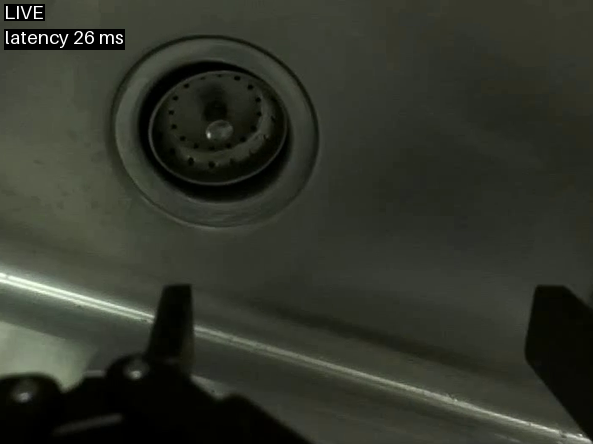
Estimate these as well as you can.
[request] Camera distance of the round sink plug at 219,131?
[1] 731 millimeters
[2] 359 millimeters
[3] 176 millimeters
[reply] 2
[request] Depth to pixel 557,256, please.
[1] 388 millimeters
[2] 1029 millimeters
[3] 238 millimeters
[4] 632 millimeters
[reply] 1
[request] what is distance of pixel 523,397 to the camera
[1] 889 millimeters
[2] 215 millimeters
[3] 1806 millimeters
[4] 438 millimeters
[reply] 4
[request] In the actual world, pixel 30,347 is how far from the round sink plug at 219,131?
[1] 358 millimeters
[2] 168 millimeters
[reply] 2
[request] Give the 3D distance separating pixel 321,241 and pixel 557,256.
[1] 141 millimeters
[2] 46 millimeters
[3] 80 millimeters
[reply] 1
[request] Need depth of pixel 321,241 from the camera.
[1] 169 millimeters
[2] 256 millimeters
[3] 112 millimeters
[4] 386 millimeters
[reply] 4
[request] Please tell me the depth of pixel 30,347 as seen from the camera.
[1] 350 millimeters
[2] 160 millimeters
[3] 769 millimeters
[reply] 1
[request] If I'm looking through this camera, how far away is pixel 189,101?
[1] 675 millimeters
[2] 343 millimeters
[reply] 2
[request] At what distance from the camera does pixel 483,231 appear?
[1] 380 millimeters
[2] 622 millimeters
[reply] 1
